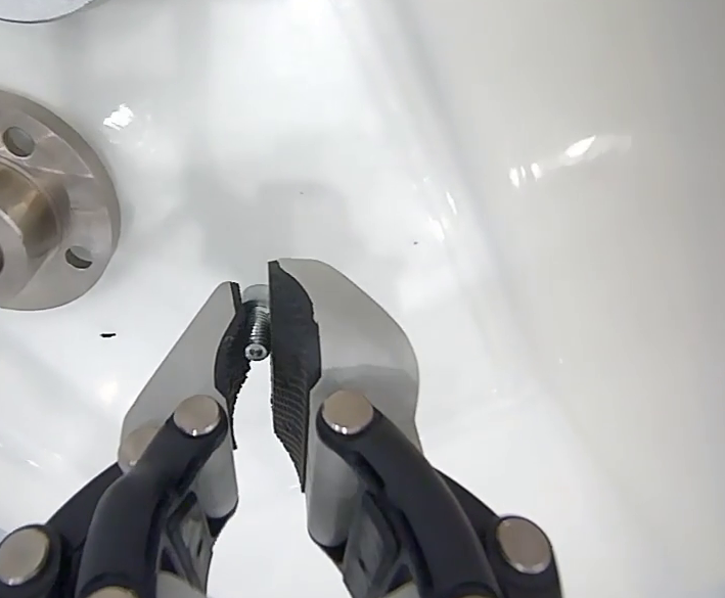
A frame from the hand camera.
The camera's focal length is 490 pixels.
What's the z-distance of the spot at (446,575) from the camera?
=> 6.5 centimeters
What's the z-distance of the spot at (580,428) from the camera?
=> 20.4 centimeters
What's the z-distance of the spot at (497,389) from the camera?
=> 18.2 centimeters
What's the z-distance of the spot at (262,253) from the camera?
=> 13.3 centimeters
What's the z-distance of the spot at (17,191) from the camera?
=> 9.5 centimeters
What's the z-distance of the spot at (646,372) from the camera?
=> 18.6 centimeters
